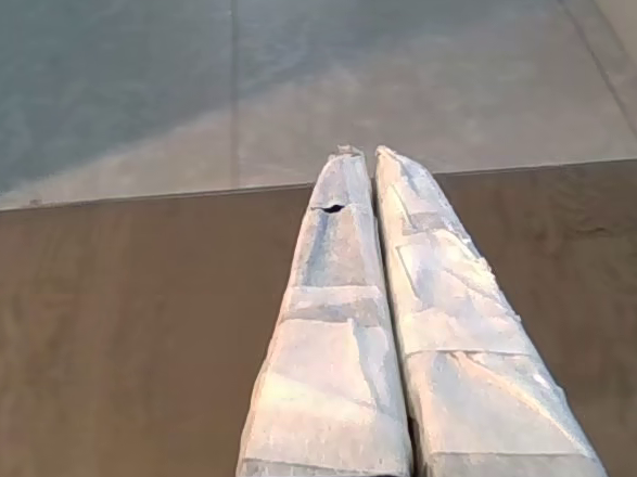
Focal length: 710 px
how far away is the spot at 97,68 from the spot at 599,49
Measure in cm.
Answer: 86.4cm
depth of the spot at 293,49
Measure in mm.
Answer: 1222mm
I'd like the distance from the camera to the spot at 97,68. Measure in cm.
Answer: 119.3cm
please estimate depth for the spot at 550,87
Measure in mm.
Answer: 1144mm
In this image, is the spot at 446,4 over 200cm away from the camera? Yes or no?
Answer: No
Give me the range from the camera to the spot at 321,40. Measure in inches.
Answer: 48.6in
